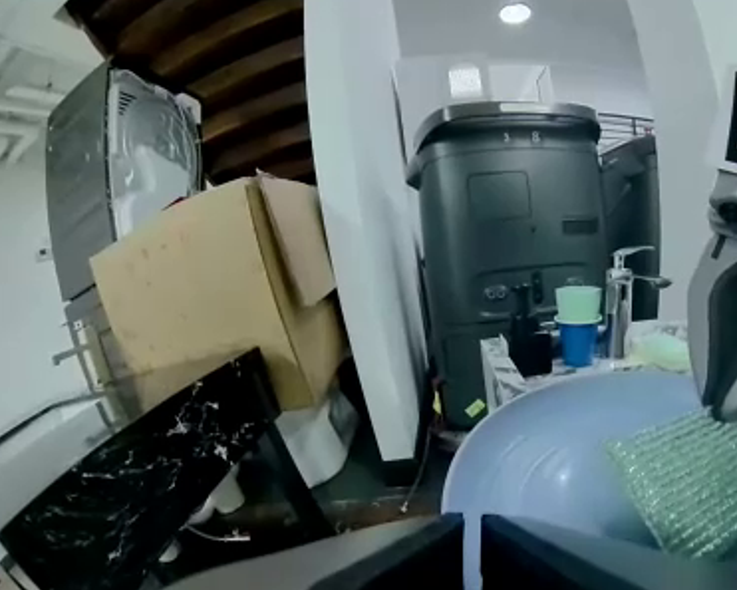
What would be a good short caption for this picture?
A robot's view of a cluttered washing area
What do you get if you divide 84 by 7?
12
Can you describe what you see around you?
I'm looking at a cluttered indoor space with a cardboard box, a black marbled surface and a large dark bin. Close to me there is a pale blue rounded dish with a shiny green textured cloth or pad, and beyond it are a chrome tap and some stacked cups. White walls and a dark ribbed wooden structure are in the background.
What distance separates the grey bin located at x=501, y=251 from the cardboard box located at x=215, y=291? A rough figure will do.
66 cm.
what is distance between the point at x=304, y=281 and the point at x=485, y=231
A rough figure will do.
45 cm.
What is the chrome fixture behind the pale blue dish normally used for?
Dispensing water
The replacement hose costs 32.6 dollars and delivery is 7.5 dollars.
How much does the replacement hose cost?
The replacement hose costs 32.6 dollars.
Please compute the straight-line distance between the point at x=302, y=467 and the point at x=612, y=414. A rough figure will do.
99 cm.
